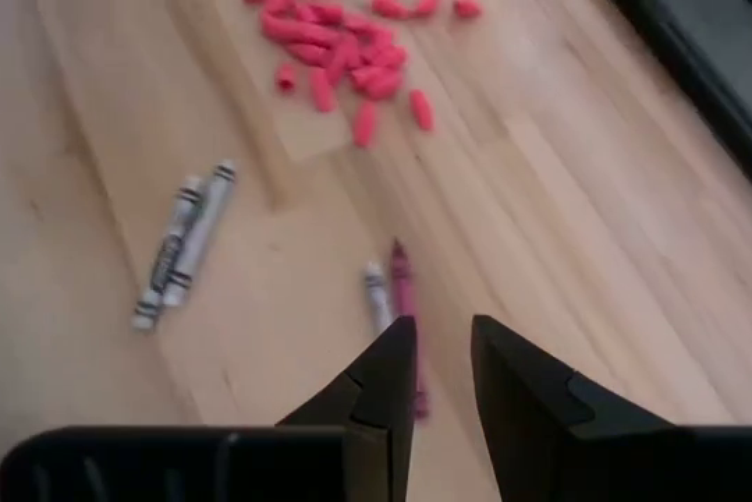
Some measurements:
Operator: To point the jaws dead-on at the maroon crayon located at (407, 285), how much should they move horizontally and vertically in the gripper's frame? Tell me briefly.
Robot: It's 0.4in left and 1.7in down.
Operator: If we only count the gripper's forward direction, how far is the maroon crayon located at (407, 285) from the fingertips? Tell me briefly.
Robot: Estimated 4.8in.
